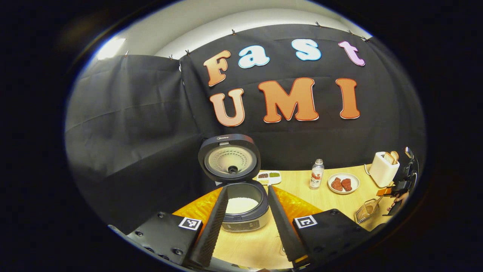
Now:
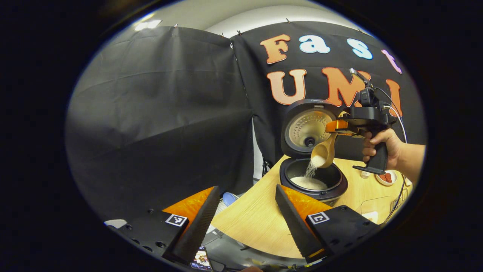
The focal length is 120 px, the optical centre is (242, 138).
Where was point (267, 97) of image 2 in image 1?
[214, 119]
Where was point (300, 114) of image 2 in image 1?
[212, 151]
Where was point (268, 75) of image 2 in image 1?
[211, 98]
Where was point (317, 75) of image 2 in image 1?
[254, 92]
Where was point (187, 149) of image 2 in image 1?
[146, 179]
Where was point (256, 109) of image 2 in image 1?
[205, 133]
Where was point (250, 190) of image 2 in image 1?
hidden
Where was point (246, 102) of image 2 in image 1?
[195, 127]
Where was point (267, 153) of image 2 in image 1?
hidden
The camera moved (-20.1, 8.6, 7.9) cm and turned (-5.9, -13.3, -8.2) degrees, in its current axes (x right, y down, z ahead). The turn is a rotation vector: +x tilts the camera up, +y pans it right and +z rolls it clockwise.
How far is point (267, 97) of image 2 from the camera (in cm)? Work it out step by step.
Match in image 1: (214, 119)
Lens distortion: too large to triangulate
Depth ≈ 99.8 cm
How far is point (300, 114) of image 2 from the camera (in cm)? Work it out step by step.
Match in image 1: (212, 151)
Lens distortion: too large to triangulate
Depth ≈ 35.0 cm
